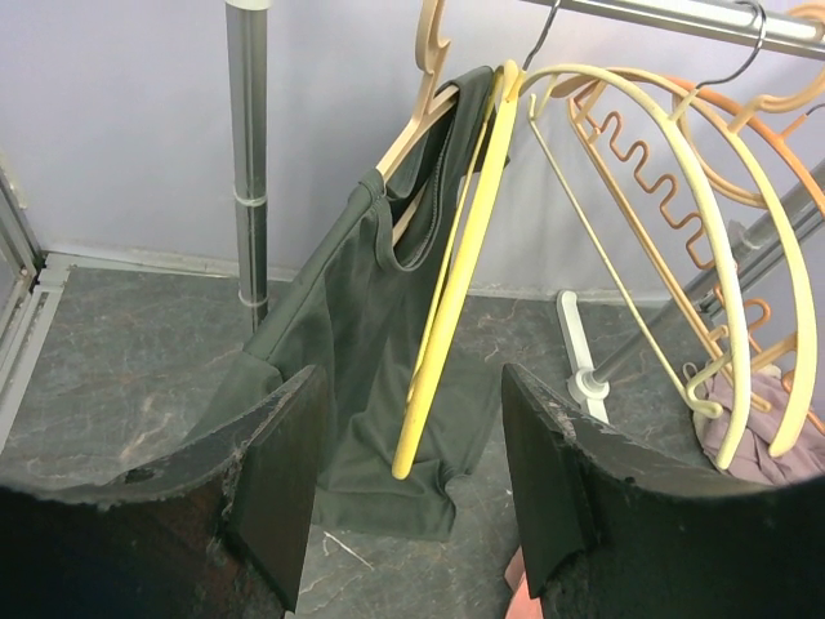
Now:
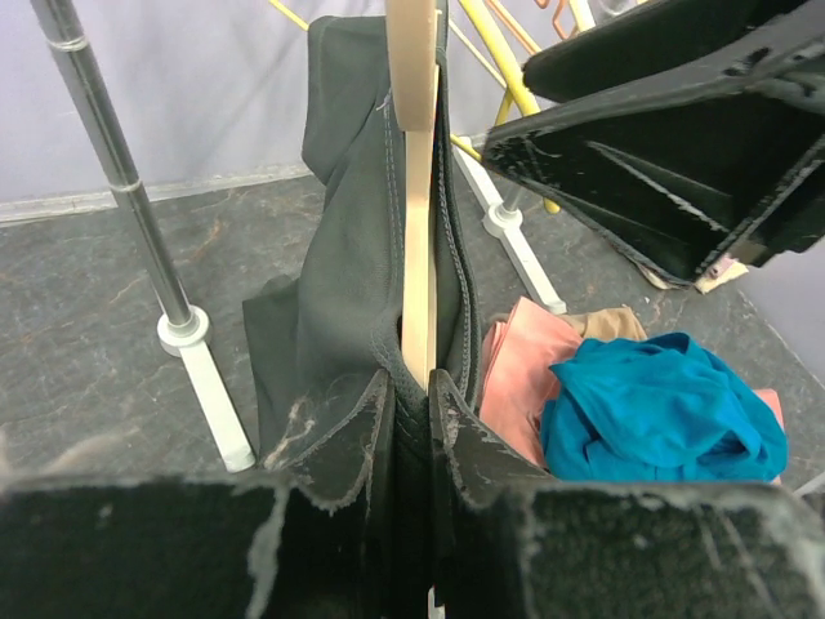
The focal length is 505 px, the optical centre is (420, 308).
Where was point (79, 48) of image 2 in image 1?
[257, 205]
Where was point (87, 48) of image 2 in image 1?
[263, 204]
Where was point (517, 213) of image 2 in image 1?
[605, 385]
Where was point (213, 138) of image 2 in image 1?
hidden
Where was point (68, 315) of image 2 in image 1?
[166, 367]
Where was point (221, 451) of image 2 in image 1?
hidden
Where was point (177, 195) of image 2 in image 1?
[293, 280]
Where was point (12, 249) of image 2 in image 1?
[144, 293]
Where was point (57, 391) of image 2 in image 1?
[132, 437]
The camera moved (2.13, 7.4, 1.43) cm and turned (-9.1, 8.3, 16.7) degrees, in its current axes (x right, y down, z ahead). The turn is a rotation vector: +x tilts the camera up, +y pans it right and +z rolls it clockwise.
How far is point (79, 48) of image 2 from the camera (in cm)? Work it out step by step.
In image 1: (257, 205)
Lens distortion: small
Corrected for the turn = (257, 205) rotated by (9.1, -8.3, -16.7) degrees = (126, 178)
Shift in y = 178 - 48 = 130 px
Pixels from centre = 178 - 308 = -130 px
Depth = (focal length × move down - pixels from centre × move ahead) / shift = (505 × 7.4 - (-130) × 1.43) / 130 = (3737 - (-185.9)) / 130 = 3922.9 / 130 = 30.2 cm
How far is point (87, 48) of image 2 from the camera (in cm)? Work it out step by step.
In image 1: (263, 204)
Lens distortion: small
Corrected for the turn = (263, 204) rotated by (9.1, -8.3, -16.7) degrees = (132, 176)
Shift in y = 176 - 48 = 128 px
Pixels from centre = 176 - 308 = -132 px
Depth = (focal length × move down - pixels from centre × move ahead) / shift = (505 × 7.4 - (-132) × 1.43) / 128 = (3737 - (-188.76)) / 128 = 3925.76 / 128 = 30.7 cm
